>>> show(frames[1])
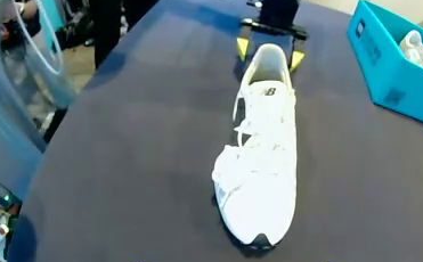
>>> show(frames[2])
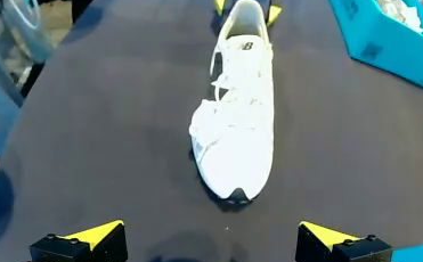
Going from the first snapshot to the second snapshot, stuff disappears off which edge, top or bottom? top
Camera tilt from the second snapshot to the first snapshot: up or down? up
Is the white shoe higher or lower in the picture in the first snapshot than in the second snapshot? lower
